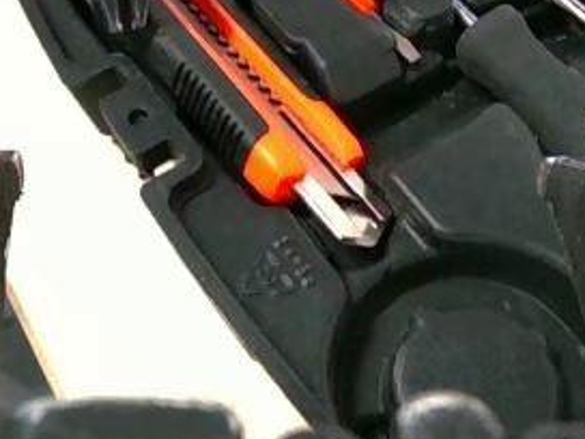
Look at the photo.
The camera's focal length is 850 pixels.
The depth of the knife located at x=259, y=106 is 200 millimetres.
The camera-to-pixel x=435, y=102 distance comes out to 218 millimetres.
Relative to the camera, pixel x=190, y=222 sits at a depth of 185 millimetres.
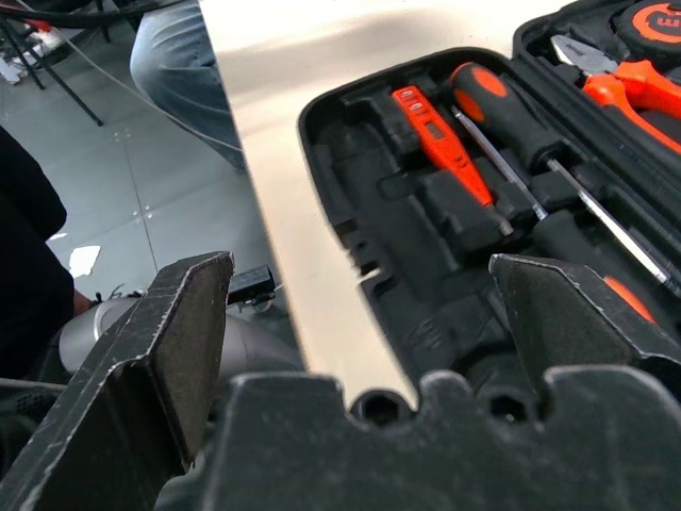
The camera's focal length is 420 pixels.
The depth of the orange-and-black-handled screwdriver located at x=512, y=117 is 232 millimetres.
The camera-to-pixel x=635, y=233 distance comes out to 193 millimetres.
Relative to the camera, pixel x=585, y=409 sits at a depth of 48 millimetres.
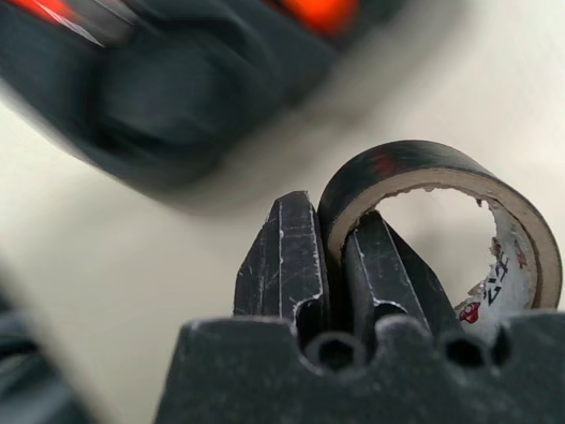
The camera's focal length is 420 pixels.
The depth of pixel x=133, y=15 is 135 millimetres.
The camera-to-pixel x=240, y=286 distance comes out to 71 millimetres.
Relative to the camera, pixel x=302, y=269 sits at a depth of 67 millimetres.
